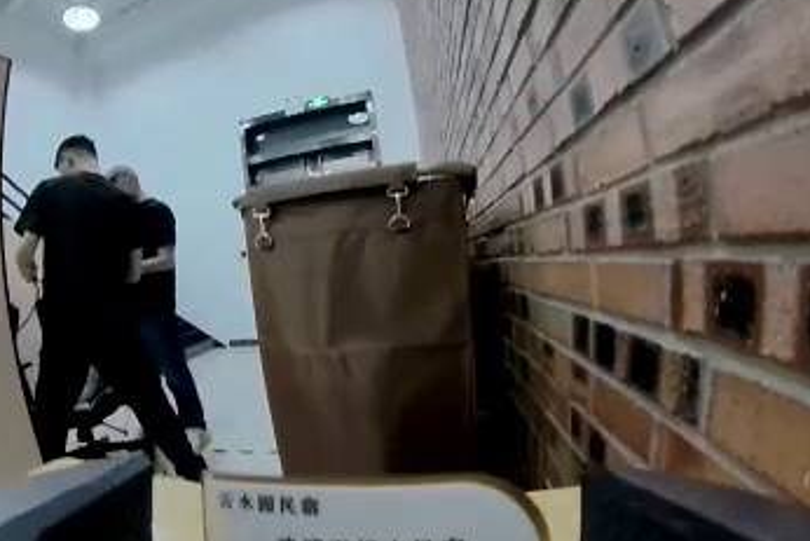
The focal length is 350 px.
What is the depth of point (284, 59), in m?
4.22
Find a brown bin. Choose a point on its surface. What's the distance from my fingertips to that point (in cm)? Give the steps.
Where the fingertips would meet: at (338, 459), depth: about 10.7 cm
Brown bin: at (357, 258), depth: about 53.7 cm
Forward = object depth - fingertip depth = 53.7 - 10.7 = 43.0 cm
Right of the fingertips: about 0.2 cm
Down from the fingertips: about -10.7 cm
Straight-line distance = sqrt(forward^2 + right^2 + down^2) = sqrt(43.0^2 + 0.2^2 + (-10.7)^2) = 44.3 cm
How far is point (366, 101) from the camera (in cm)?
417.0
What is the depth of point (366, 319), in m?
0.53
